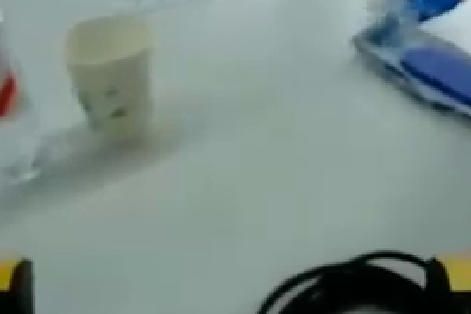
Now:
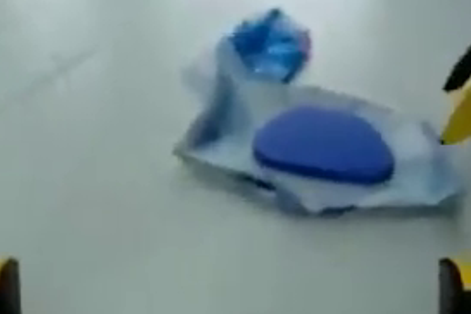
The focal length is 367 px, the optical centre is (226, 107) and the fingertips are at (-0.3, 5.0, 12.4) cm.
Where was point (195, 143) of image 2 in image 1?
[365, 39]
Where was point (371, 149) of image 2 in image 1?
out of view
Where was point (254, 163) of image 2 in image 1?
[400, 65]
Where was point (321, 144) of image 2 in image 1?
[446, 72]
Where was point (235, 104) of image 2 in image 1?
[396, 31]
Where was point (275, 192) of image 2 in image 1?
[407, 82]
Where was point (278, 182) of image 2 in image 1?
[411, 79]
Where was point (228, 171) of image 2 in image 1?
[382, 61]
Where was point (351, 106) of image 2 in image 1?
out of view
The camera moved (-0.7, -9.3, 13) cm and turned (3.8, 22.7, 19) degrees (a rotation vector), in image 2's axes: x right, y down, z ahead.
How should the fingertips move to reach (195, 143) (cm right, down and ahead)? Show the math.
Same point in image 1: (365, 39)
Lens distortion: too large to triangulate
Estimated depth ≈ 26.8 cm
Right of the camera = (x − centre x) × depth / focal length = (195 − 226) × 26.8 / 367 = -2.3 cm
Down from the camera = (y − centre y) × depth / focal length = (143 − 107) × 26.8 / 367 = 2.6 cm
Offset = (right, down, depth) − fingertips = (-2.3, 2.6, 26.8) − (-0.3, 5.0, 12.4) = (-2.0, -2.4, 14.4) cm
Is that point where the fingertips would close? no
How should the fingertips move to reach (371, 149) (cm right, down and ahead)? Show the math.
Same point in image 1: out of view, so can't triangulate
Estimated depth ≈ 26.7 cm
Right of the camera ≈ 11.2 cm
Down from the camera ≈ 3.2 cm
Offset = (right, down, depth) − fingertips = (11.2, 3.2, 26.7) − (-0.3, 5.0, 12.4) = (11.5, -1.8, 14.3) cm
Is that point where the fingertips would close? no
